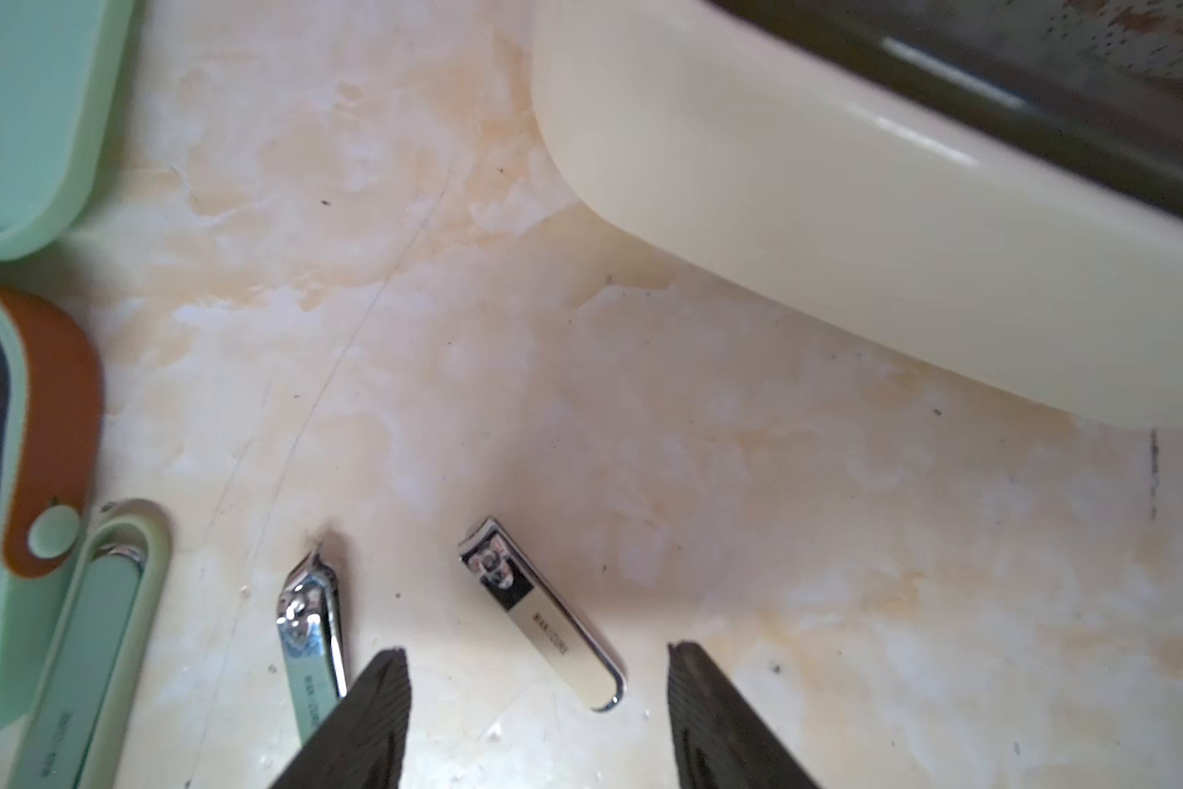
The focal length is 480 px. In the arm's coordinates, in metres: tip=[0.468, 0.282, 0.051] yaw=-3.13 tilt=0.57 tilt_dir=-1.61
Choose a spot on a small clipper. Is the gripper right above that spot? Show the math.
Small clipper: at (497, 562)
Where the gripper would land: (525, 632)
Offset right in the picture ≈ -0.008 m
Offset up in the picture ≈ 0.018 m
Picture right, in the arm's axes = (cos(yaw), sin(yaw)) = (cos(-3.13), sin(-3.13)) = (-1.000, -0.012)
Picture up, in the arm's axes = (-sin(yaw), cos(yaw)) = (0.012, -1.000)
Move = offset right × picture right + offset up × picture up = -0.008 × (-1.000, -0.012) + 0.018 × (0.012, -1.000) = (0.008, -0.018) m
New position = tip + move = (0.468, 0.282) + (0.008, -0.018) = (0.476, 0.264) m
Length of the move = √(0.008² + (-0.018)²) = 0.01970 m
Lined up (within 0.02 m)? 0.01970 < 0.02, so yes
